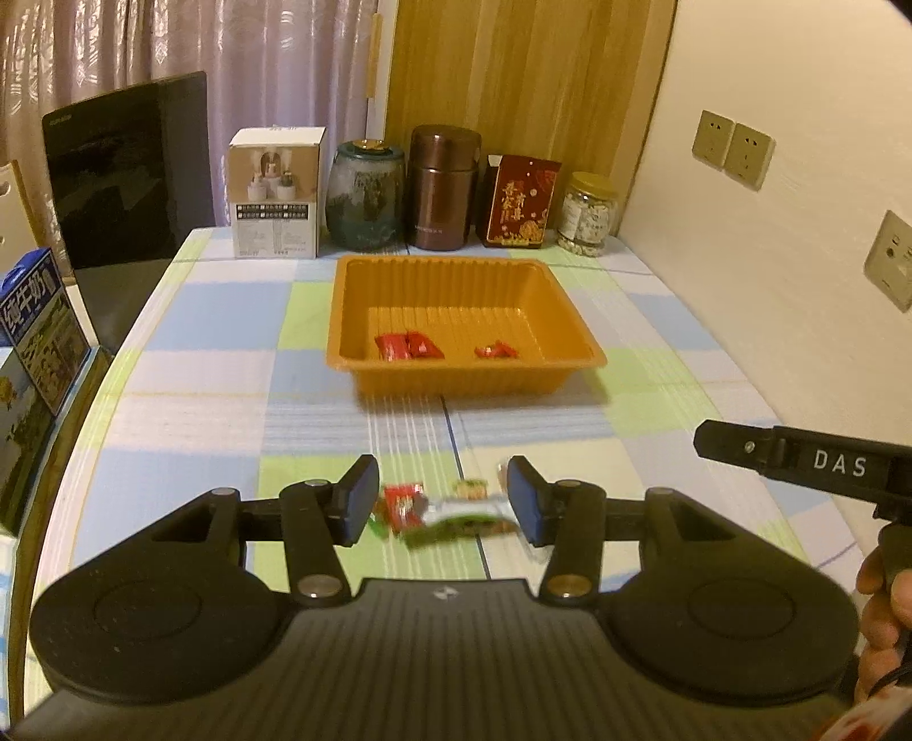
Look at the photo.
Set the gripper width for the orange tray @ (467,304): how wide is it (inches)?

10.7 in

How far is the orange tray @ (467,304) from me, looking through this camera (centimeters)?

56.0 cm

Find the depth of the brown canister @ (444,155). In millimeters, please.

586 mm

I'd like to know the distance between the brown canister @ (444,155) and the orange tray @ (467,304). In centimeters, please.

23.5 cm

